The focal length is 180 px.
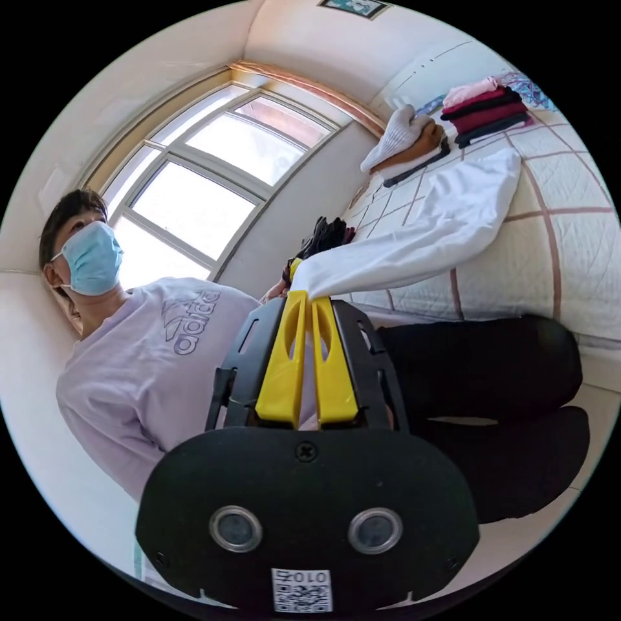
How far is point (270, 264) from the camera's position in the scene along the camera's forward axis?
3.890 feet

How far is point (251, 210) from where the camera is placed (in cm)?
124.4

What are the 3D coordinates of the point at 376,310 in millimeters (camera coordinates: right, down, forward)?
(208, -27, 548)

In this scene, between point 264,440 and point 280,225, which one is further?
point 280,225

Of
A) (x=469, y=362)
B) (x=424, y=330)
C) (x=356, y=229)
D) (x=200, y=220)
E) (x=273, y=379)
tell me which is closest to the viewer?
(x=273, y=379)

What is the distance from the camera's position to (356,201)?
1.125 meters

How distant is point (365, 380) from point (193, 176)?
6.061ft

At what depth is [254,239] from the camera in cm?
115.3

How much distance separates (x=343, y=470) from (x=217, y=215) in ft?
5.239

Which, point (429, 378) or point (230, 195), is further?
point (230, 195)

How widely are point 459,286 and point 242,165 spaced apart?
1752 mm

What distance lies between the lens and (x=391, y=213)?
57.4 centimetres

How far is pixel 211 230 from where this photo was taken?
46.30 inches

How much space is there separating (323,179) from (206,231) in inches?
39.37

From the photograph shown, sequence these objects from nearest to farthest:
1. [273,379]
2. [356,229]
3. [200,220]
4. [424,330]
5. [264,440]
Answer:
[264,440]
[273,379]
[424,330]
[356,229]
[200,220]

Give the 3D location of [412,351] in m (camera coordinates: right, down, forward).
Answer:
(0.184, 0.060, 0.296)

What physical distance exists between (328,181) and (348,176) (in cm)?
20.1

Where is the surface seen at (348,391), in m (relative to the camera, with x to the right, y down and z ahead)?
(0.015, 0.028, 0.067)

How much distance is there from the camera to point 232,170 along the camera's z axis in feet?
3.644

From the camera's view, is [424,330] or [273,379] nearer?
[273,379]

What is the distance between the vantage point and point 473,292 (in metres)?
0.239

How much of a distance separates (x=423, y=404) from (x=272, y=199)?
4.735 ft

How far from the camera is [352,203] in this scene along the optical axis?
1.190 meters
